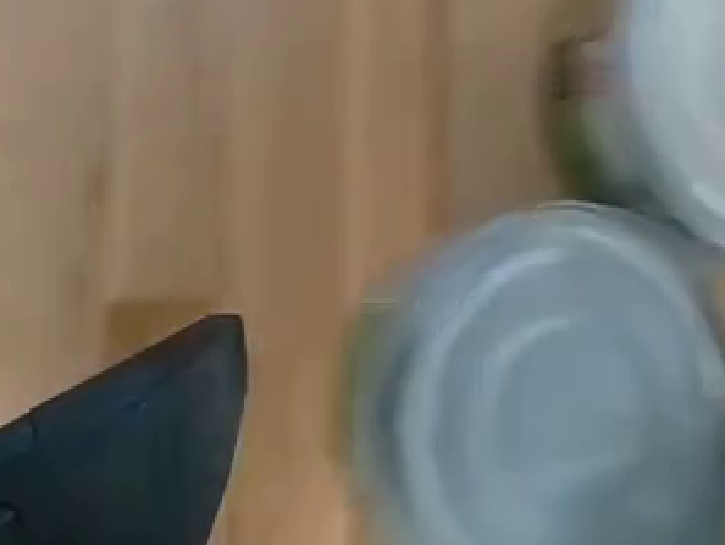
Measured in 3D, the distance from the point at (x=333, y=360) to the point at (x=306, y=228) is 5.4 cm.
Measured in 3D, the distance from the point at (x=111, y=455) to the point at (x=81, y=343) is 23.6 cm.
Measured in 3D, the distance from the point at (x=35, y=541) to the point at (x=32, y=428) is 1.4 cm.
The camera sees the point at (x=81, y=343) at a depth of 29.8 cm.
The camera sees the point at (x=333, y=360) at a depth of 32.5 cm.
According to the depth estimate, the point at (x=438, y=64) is 18.7 cm from the camera.
